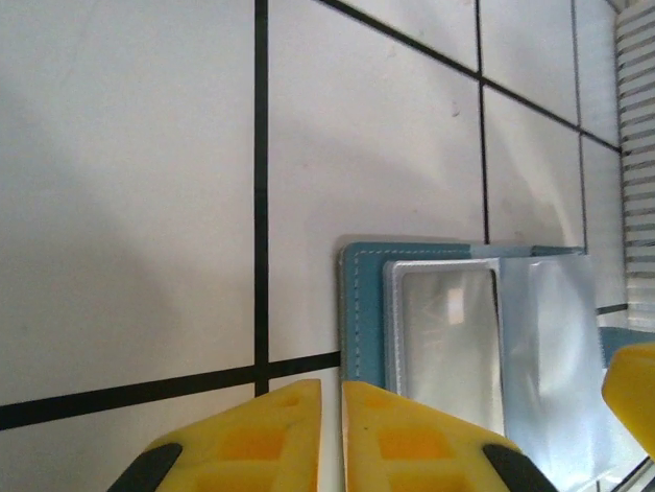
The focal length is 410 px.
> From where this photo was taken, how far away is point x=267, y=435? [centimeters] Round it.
7 cm
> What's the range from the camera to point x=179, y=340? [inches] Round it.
3 in
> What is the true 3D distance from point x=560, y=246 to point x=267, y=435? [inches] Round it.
7 in
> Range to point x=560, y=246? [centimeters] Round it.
20 cm
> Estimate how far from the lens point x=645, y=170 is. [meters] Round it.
0.25 m
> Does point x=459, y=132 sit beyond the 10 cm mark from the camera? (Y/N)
Y
